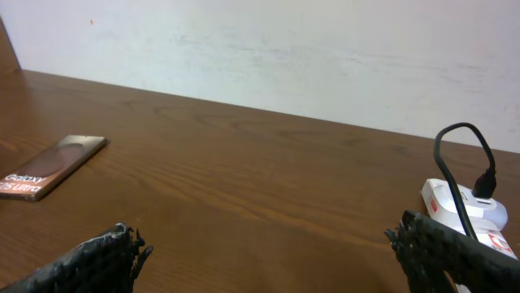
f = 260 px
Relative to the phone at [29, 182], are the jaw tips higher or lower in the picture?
lower
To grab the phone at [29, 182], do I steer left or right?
left
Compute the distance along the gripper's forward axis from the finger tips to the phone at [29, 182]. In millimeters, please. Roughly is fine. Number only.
225
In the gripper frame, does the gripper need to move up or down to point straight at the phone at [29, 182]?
down
